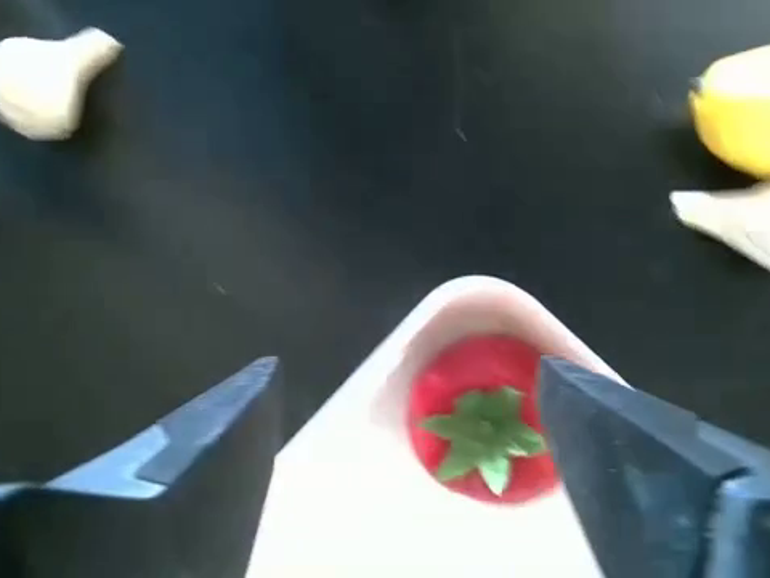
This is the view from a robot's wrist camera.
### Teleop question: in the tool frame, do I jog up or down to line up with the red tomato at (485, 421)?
Move down.

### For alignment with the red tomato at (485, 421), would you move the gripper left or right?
Should be right.

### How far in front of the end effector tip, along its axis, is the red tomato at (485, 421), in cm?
The red tomato at (485, 421) is 6.4 centimetres ahead.

